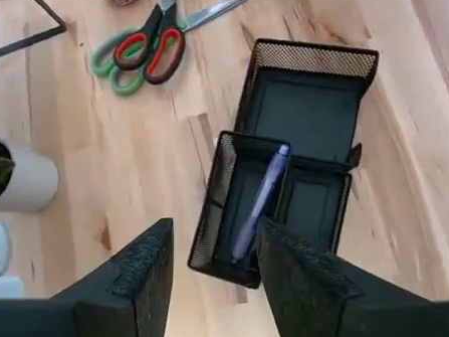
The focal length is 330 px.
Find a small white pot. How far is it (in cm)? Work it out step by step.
Position in the image: (26, 197)
Edge pixels: (22, 211), (25, 147)
Span in the image = √((25 − 22)² + (211 − 147)²) = 64 px
Real span ≈ 6.9 cm
Distance from the camera = focal length × real span / span in the image = 330 × 6.9 / 64 = 35.6 cm
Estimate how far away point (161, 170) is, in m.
0.35
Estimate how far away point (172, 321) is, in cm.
32.2
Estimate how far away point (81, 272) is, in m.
0.36
